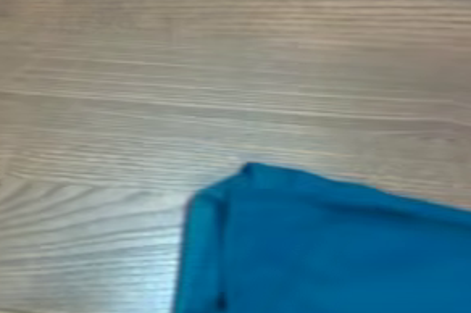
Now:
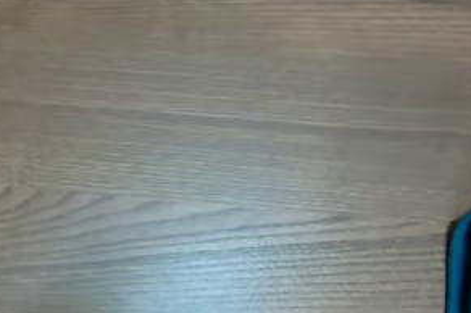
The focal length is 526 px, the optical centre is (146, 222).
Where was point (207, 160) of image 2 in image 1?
[196, 151]
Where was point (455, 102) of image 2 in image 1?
[443, 91]
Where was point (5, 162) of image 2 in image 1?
out of view
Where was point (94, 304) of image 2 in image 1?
[83, 296]
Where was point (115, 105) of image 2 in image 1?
[103, 96]
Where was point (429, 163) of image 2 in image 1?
[418, 153]
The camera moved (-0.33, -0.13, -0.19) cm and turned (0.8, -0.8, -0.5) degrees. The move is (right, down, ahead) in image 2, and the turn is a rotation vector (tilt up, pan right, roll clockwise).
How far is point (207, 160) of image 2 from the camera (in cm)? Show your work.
In image 1: (196, 151)
Lens distortion: small
Corrected for the turn = (196, 151) rotated by (-0.8, 0.8, 0.5) degrees = (204, 159)
Parallax in x = 204 − 207 = -3 px, too small to triangulate
Depth by eye ≈ 52.5 cm
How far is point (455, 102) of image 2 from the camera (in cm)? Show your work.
In image 1: (443, 91)
Lens distortion: small
Corrected for the turn = (443, 91) rotated by (-0.8, 0.8, 0.5) degrees = (453, 100)
Parallax in x = 453 − 455 = -2 px, too small to triangulate
Depth by eye ≈ 55.7 cm
